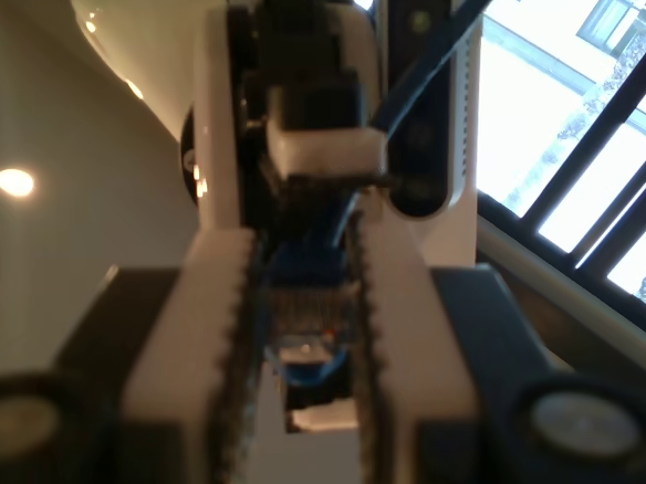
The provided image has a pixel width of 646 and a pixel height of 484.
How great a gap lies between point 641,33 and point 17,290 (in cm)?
241.1

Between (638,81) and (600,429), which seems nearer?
(600,429)

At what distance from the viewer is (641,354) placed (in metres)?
2.189

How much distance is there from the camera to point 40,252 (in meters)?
2.324

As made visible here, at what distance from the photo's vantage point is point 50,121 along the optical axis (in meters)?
2.354

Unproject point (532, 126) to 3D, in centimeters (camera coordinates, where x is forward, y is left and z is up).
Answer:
(257.4, -79.3, 43.7)

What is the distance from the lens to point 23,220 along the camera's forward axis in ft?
7.652

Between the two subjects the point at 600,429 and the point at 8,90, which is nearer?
the point at 600,429

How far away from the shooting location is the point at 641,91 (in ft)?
7.749

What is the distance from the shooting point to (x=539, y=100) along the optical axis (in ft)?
8.442

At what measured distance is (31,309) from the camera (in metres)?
2.321

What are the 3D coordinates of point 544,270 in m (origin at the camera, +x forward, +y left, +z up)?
(2.325, -0.759, -0.097)

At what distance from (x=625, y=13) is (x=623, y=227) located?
82.8 centimetres

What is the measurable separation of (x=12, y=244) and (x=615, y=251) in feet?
6.838

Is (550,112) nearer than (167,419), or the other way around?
(167,419)

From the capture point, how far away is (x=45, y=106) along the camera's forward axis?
7.744 ft

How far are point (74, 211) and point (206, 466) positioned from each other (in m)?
2.397
